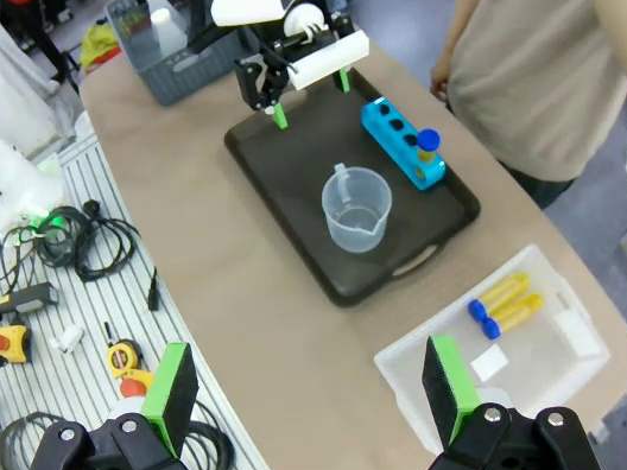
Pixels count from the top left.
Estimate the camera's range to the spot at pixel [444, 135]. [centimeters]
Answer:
74.1
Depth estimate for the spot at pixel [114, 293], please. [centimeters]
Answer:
84.5
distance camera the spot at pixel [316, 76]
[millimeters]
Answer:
360
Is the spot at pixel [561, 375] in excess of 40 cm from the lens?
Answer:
yep
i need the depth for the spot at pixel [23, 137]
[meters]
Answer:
1.789
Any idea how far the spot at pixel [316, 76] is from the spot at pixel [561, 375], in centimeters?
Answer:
56.2
